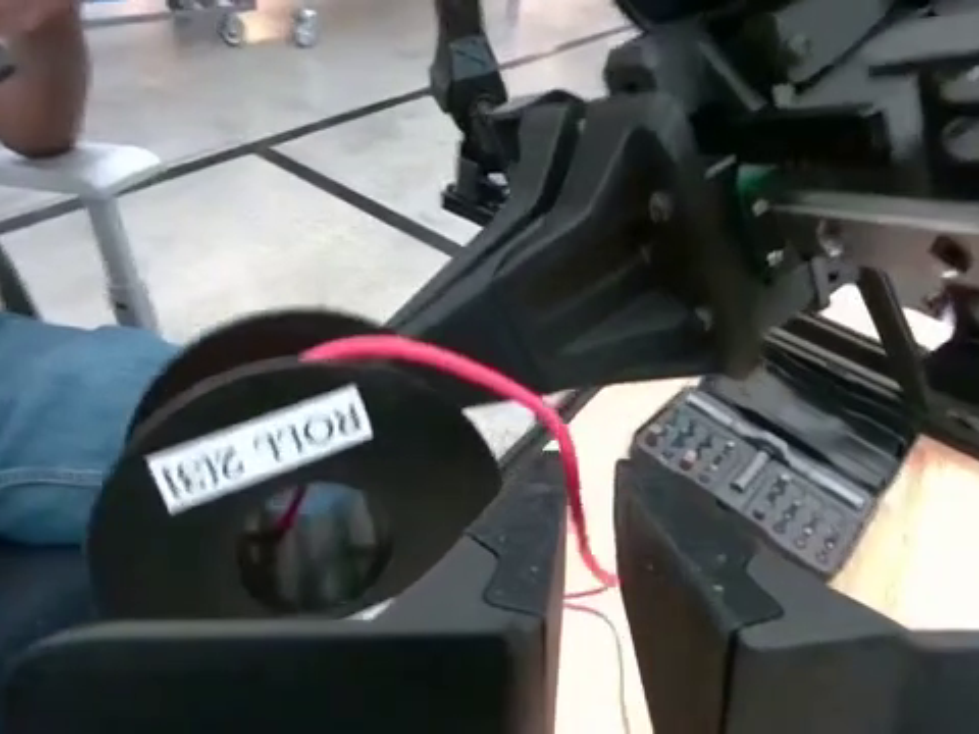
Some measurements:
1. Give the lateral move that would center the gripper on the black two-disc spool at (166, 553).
The lateral offset of the black two-disc spool at (166, 553) from the gripper fingertips is 66 millimetres to the left.
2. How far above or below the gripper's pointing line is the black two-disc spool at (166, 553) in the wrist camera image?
In the tool frame, the up-or-down offset from the tool line to the black two-disc spool at (166, 553) is 5 millimetres down.
